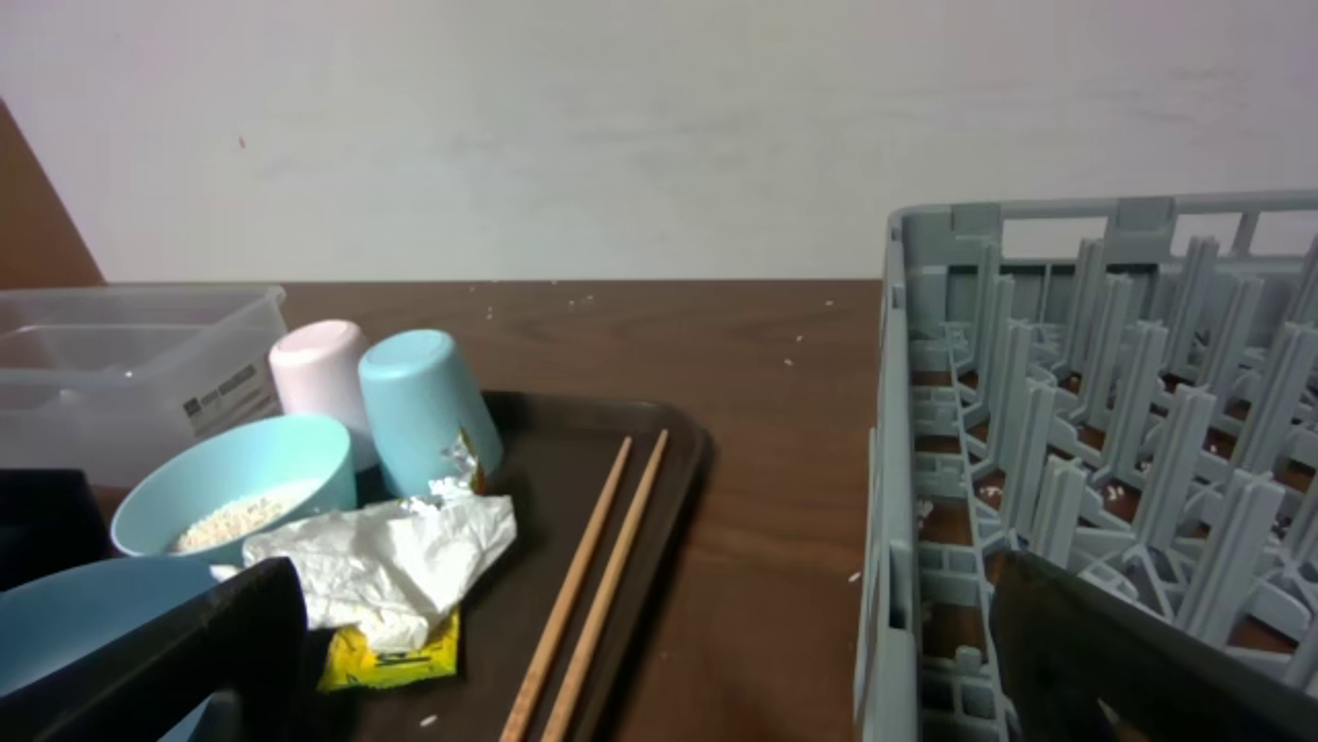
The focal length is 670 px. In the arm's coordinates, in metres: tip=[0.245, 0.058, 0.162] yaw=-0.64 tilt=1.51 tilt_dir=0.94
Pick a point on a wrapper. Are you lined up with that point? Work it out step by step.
Wrapper: pixel (392, 567)
Going straight down, the gripper lands: below the picture
Error right in the picture ≈ -0.142 m
Error up in the picture ≈ 0.157 m
Picture right, in the arm's axes = (cos(yaw), sin(yaw)) = (cos(-0.64), sin(-0.64)) = (0.802, -0.597)
Picture up, in the arm's axes = (-sin(yaw), cos(yaw)) = (0.597, 0.802)
Move = error right × picture right + error up × picture up = -0.142 × (0.802, -0.597) + 0.157 × (0.597, 0.802) = (-0.020, 0.211) m
Goal = tip + move = (0.245, 0.058) + (-0.020, 0.211) = (0.225, 0.269) m
Length of the move = √((-0.020)² + 0.211²) = 0.212 m
Lined up (within 0.02 m)? 0.212 ≥ 0.02, so no
